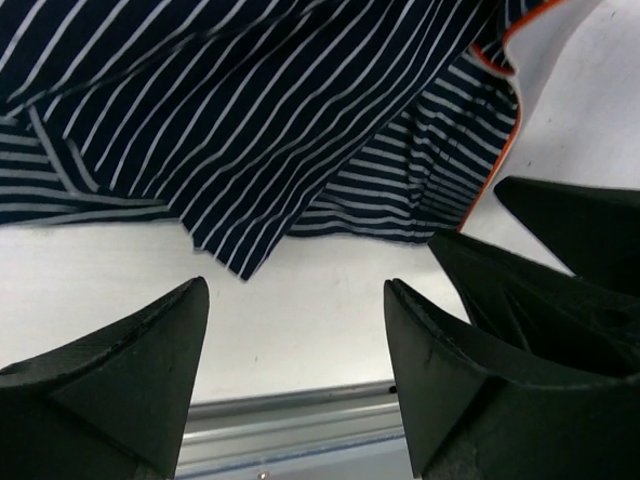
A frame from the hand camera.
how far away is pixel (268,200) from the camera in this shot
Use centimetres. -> around 16.8cm
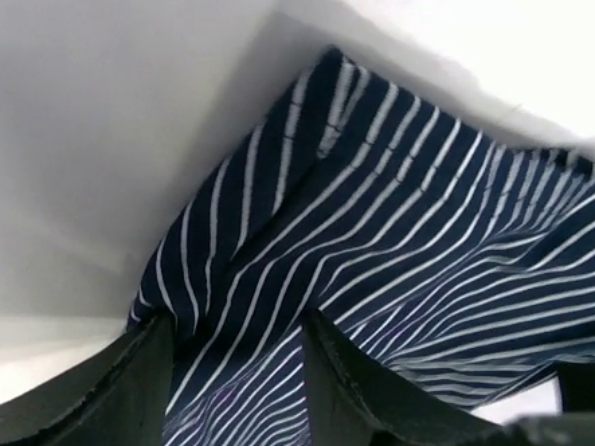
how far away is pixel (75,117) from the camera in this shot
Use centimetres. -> around 8.9cm
